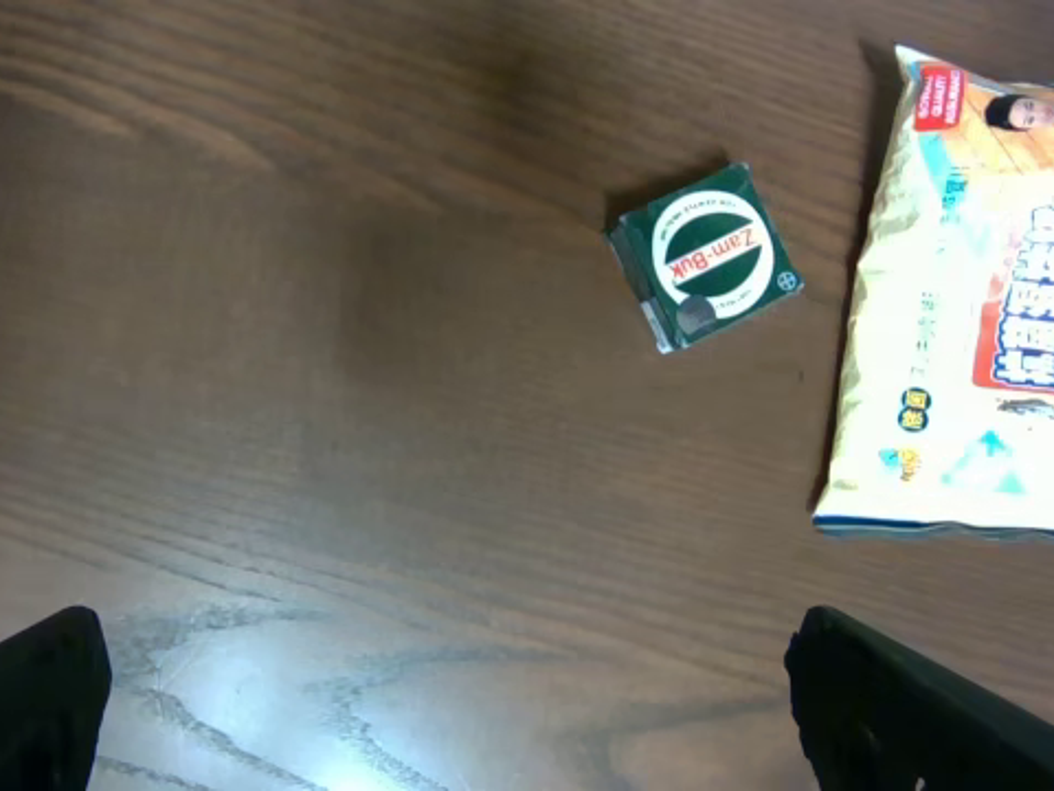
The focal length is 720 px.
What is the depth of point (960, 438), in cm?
31.6
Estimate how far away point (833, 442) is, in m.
0.330
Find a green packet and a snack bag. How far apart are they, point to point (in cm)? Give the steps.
Green packet: at (697, 244), depth ≈ 30.6 cm
Snack bag: at (987, 440), depth ≈ 31.4 cm
Gap across the image ≈ 15.8 cm
Depth gap = 31.4 - 30.6 = 0.8 cm
Straight-line distance = √(gap across the image² + depth gap²) = √(15.8² + 0.8²) = 15.8 cm
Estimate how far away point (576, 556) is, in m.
0.316
